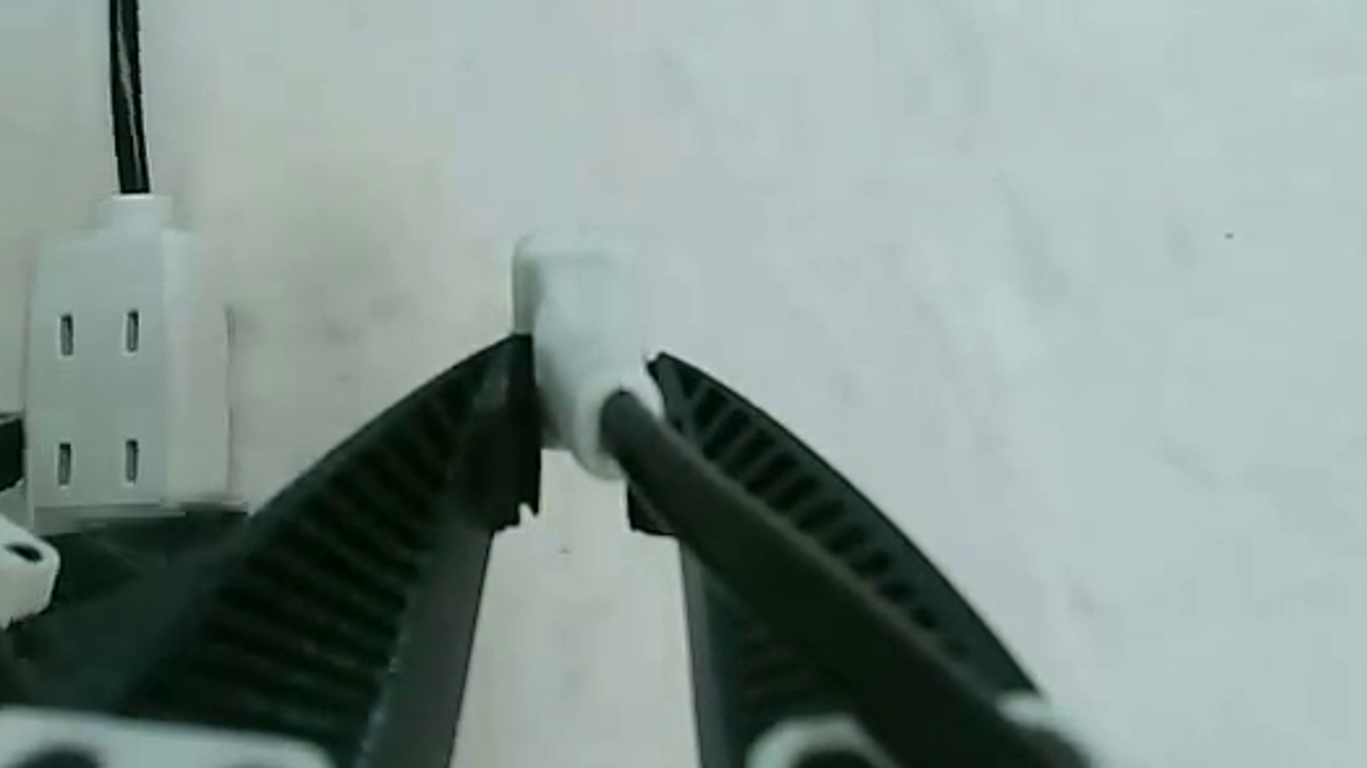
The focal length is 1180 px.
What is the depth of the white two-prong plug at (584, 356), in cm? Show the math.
Actual size ≈ 1.3 cm
Edge pixels: (533, 367), (646, 344)
Size in the image = sqrt((646 - 533)^2 + (367 - 344)^2) = 115 px
Distance = focal length * actual size / size in the image = 1180 * 1.3 / 115 = 13.3 cm
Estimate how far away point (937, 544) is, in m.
0.20
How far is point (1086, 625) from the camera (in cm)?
19.8
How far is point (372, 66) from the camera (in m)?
0.23
